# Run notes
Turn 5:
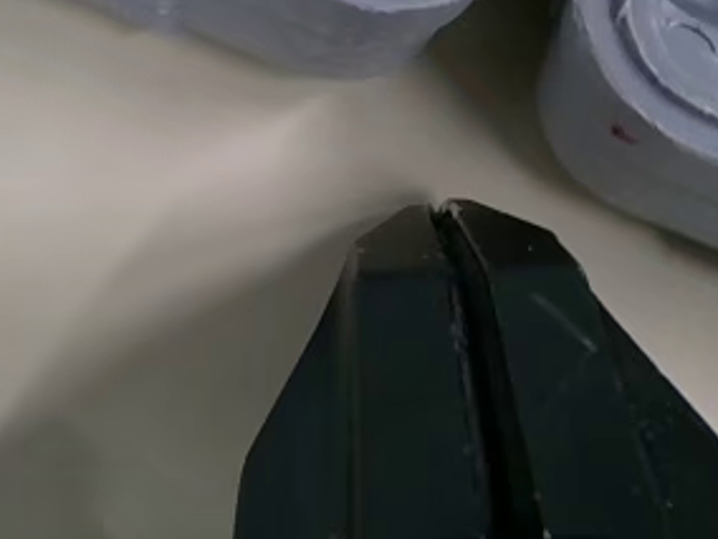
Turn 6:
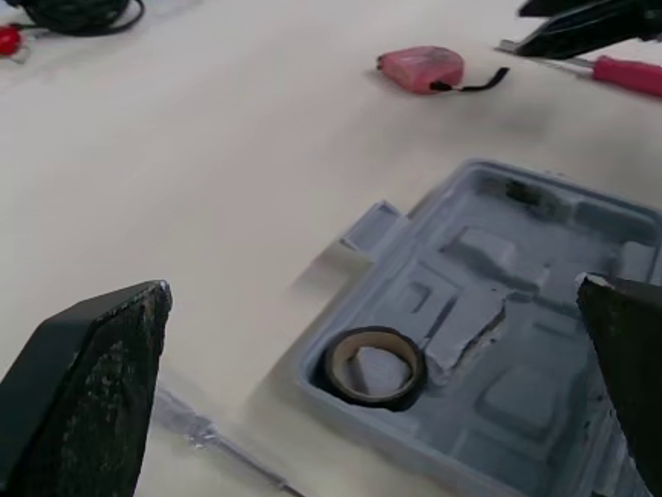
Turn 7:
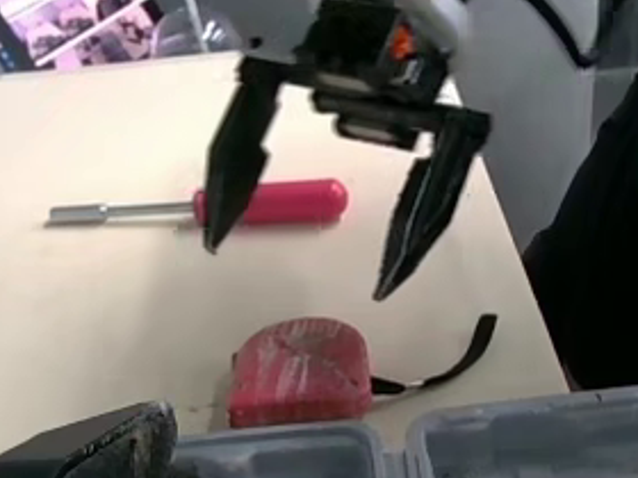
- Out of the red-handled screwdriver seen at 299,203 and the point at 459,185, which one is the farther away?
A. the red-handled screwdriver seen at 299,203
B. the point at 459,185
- A.
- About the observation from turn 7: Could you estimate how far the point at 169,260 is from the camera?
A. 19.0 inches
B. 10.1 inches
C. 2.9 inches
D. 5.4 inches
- A.
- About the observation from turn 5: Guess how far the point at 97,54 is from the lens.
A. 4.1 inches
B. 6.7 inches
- A.
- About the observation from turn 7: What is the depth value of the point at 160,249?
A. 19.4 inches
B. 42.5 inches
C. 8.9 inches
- A.
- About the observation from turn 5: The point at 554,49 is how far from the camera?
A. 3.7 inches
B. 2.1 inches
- A.
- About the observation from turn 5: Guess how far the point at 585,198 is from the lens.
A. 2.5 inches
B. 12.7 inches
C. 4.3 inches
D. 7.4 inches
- C.
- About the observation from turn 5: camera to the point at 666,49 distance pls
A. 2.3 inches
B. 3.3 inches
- B.
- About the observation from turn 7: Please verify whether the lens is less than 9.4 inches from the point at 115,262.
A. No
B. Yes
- A.
